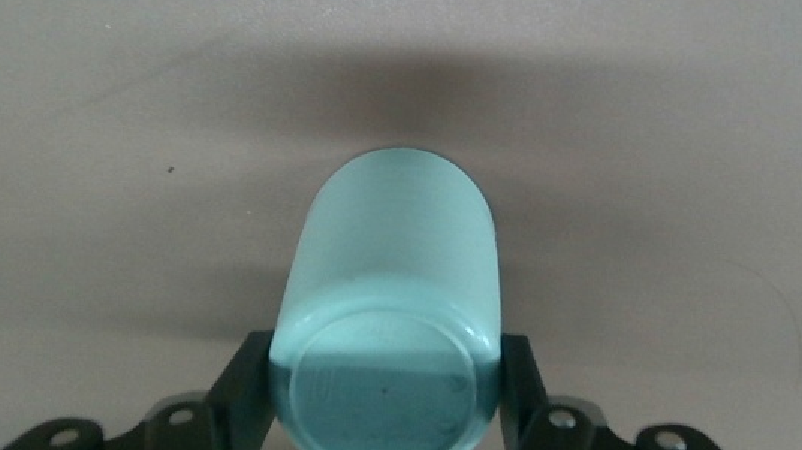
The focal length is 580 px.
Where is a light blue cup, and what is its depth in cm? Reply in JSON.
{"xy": [385, 352], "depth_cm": 13.4}
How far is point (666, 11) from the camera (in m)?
0.194
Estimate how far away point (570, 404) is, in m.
0.117
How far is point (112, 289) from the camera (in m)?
0.215
